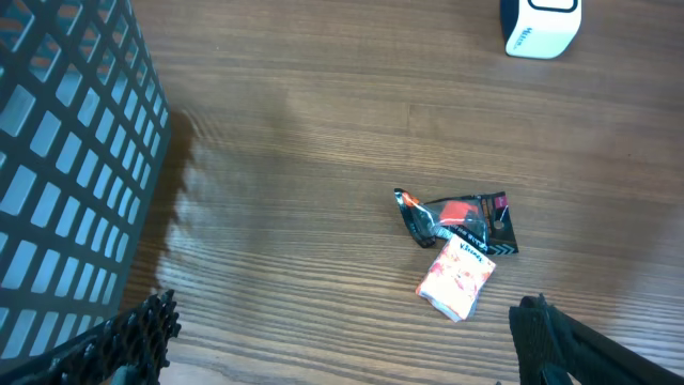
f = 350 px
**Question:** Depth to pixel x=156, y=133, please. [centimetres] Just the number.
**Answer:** 35.8

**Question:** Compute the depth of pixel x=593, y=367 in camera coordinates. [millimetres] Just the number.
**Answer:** 65

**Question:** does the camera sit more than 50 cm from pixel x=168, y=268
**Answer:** No

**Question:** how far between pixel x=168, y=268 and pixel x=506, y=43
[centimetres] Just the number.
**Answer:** 54.4

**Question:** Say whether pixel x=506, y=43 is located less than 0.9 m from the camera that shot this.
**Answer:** Yes

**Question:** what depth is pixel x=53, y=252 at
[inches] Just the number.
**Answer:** 8.7

